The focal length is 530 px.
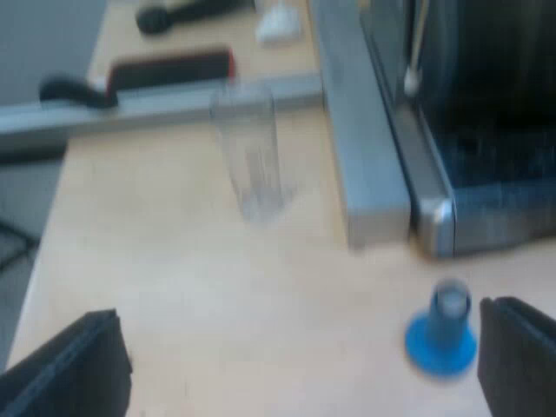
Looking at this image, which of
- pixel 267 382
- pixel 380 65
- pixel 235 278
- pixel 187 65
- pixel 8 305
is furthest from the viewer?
pixel 8 305

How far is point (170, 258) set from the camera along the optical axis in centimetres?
47.0

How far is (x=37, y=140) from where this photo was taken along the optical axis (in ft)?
1.906

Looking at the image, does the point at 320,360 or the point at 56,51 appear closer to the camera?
the point at 320,360

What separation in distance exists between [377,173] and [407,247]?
0.228ft

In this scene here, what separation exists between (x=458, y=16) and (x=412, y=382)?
11.33 inches

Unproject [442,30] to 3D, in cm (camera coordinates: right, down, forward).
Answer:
(12.9, -15.6, 43.5)

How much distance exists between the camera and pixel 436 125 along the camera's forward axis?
463mm

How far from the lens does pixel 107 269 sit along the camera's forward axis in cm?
46.8

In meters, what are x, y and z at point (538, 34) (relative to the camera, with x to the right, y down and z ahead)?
(0.212, -0.157, 0.445)

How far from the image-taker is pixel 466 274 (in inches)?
17.06

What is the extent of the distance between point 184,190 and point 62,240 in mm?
121

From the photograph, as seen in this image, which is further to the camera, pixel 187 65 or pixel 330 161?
pixel 187 65

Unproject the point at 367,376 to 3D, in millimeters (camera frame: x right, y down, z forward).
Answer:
(60, 113, 386)

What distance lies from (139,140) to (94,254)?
0.152 meters

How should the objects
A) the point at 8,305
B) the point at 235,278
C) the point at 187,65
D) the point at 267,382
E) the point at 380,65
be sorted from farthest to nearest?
1. the point at 8,305
2. the point at 187,65
3. the point at 380,65
4. the point at 235,278
5. the point at 267,382

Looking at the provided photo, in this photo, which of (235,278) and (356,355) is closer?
(356,355)

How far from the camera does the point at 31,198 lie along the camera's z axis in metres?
1.640

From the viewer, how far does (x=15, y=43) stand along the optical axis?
5.199 ft

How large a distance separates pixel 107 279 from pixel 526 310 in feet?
1.350

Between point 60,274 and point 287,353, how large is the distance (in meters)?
0.218

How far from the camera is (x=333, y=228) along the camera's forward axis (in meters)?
0.475

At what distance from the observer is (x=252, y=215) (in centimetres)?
48.1
